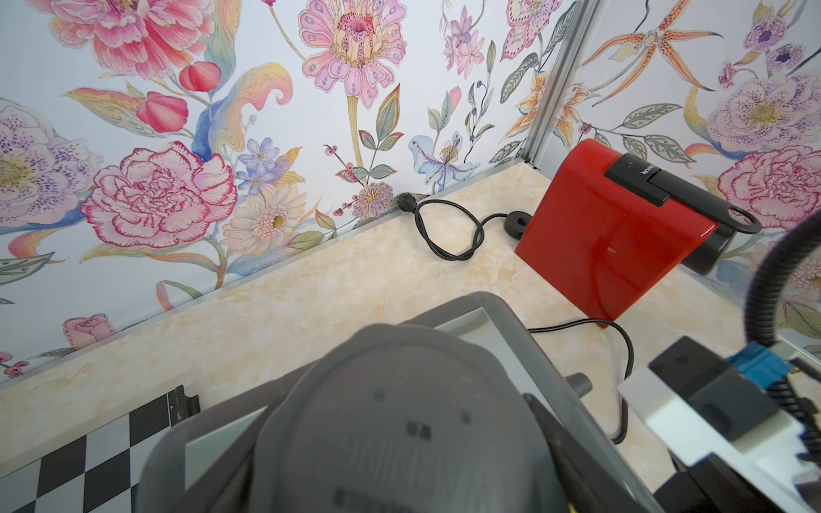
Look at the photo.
Calculate the gripper-frame translation, excluding approach, that aligns the gripper with the checkerboard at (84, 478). Answer in a sentence. The horizontal and vertical correction to target the checkerboard is 12.1 in to the left and 8.6 in down.
Advance the TCP 20 in along its approach direction: would it remain short of the red coffee machine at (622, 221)? Write 1 for yes and 0 for no. 0
Should the jaws be shifted right to match up with the red coffee machine? Write 1 for yes and 0 for no. 1
What is the projected distance from the fingertips to the checkerboard along the approach direction? Answer in a sentence. Depth-wise, along the approach, the checkerboard lies in front of the fingers by 3.6 in.
